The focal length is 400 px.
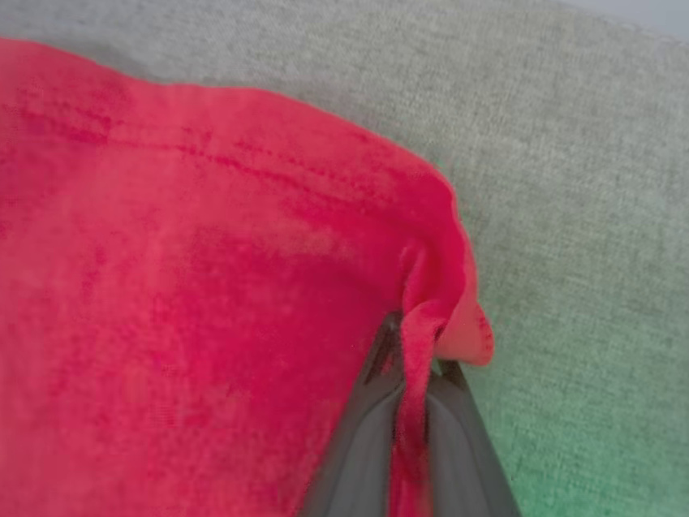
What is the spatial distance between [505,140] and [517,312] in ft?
0.18

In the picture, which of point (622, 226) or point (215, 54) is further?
point (215, 54)

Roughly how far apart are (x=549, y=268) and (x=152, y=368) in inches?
4.48

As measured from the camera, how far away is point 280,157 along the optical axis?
0.365 feet

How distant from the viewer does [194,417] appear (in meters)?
0.11

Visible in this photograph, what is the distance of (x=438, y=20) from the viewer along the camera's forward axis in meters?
0.13

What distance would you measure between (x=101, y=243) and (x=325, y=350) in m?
0.07

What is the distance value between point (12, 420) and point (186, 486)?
0.05 metres

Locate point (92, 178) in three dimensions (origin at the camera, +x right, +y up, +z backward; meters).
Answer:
(-0.071, 0.023, -0.123)

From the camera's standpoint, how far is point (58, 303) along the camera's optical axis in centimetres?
12.0

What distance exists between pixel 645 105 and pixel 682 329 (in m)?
0.07

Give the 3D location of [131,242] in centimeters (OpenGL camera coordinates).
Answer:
(-5.9, 0.5, -12.1)

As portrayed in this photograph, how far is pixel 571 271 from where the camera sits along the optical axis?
0.364ft

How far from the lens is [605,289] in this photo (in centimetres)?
10.8

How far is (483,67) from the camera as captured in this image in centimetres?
12.5

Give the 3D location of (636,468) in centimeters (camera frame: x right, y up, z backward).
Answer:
(8.1, -5.9, -10.1)

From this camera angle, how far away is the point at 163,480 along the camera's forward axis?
4.35 inches

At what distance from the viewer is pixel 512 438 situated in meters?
0.10

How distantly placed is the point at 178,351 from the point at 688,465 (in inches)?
5.72
